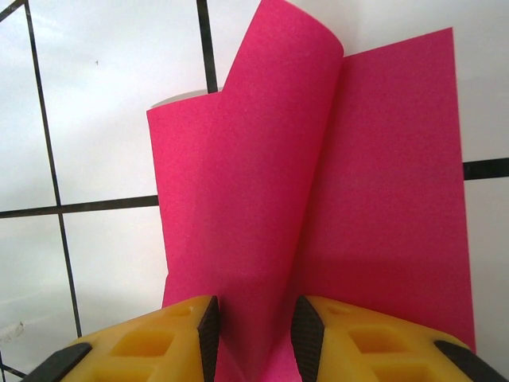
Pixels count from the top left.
Question: Sideways, where's the paper at pixel <297, 187> compared to the fingertips?
Answer: right 0.009 m

Question: I need the approach-axis distance from the fingertips to the paper at pixel <297, 187>.
Answer: 0.007 m

